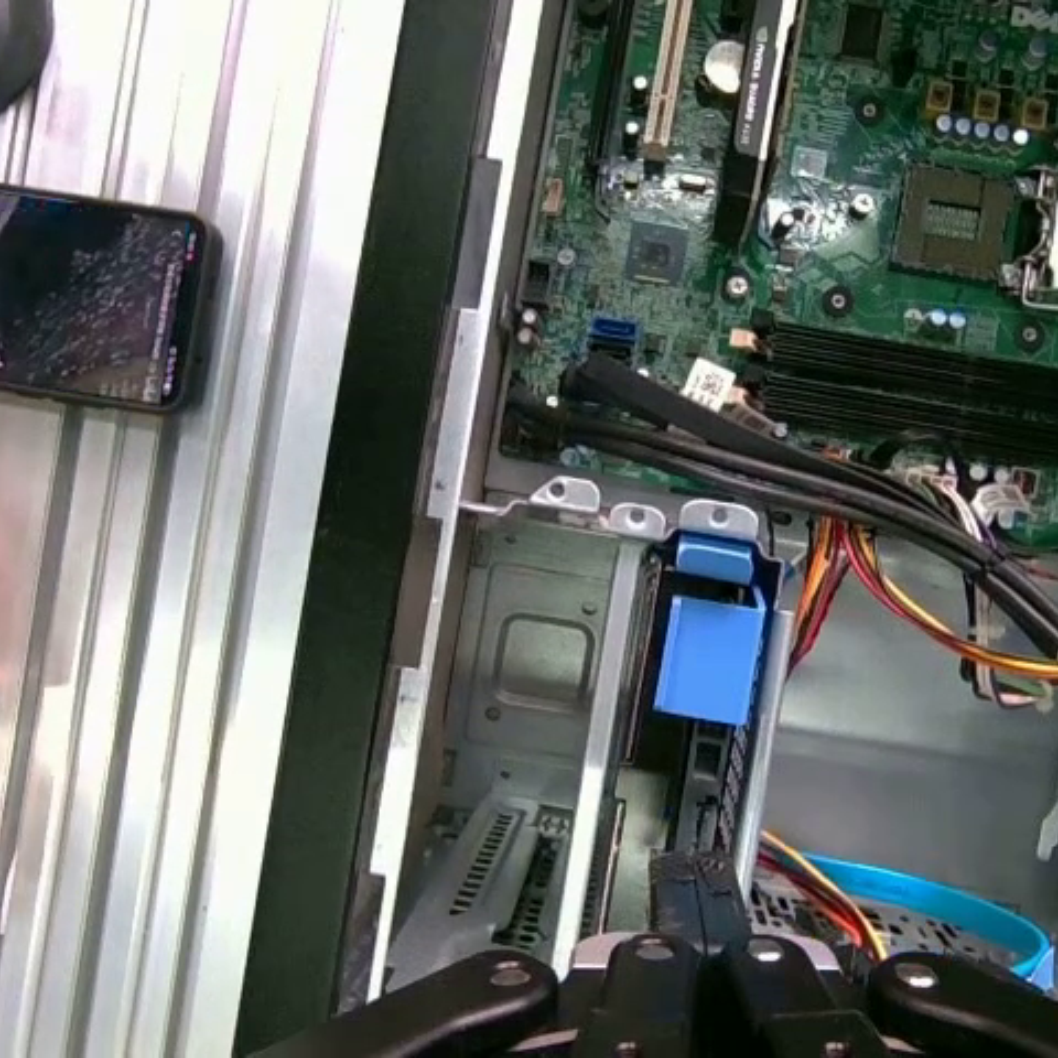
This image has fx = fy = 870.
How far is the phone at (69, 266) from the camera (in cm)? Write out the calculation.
True size ~ 7.7 cm
Opposite edges: (53, 393), (79, 196)
Size in pixels = sqrt((79 - 53)**2 + (393 - 196)**2) = 199 px
Depth = focal length * true size / size in pixels = 870 * 7.7 / 199 = 33.7 cm
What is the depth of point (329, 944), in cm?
17.6
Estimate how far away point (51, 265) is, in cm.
33.7
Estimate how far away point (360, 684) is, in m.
0.18
